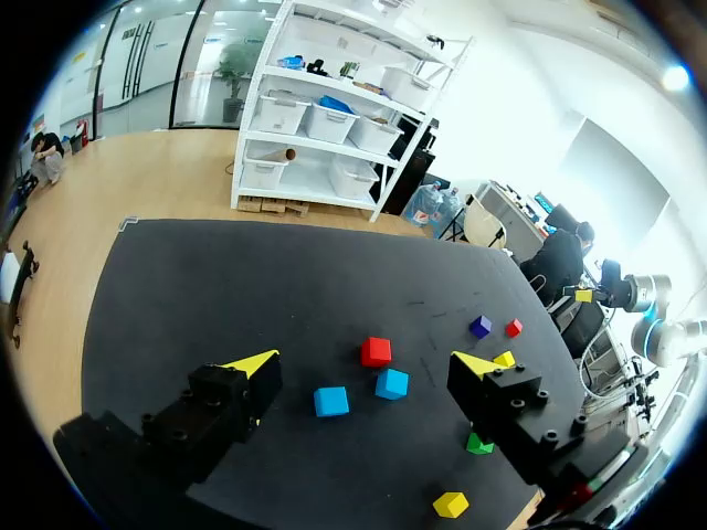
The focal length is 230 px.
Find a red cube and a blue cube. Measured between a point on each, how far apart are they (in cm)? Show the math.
Red cube: pixel (377, 356), depth ≈ 27.7 cm
Blue cube: pixel (391, 387), depth ≈ 25.3 cm
Offset in the image plane ≈ 3.7 cm
Depth offset = 27.7 - 25.3 = 2.4 cm
Distance = √(offset in the image plane² + depth offset²) = √(3.7² + 2.4²) = 4.4 cm
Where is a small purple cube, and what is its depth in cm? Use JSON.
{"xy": [479, 326], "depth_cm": 40.6}
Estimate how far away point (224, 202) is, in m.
1.432
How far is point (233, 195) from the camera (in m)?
1.368
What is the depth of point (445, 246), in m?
0.611
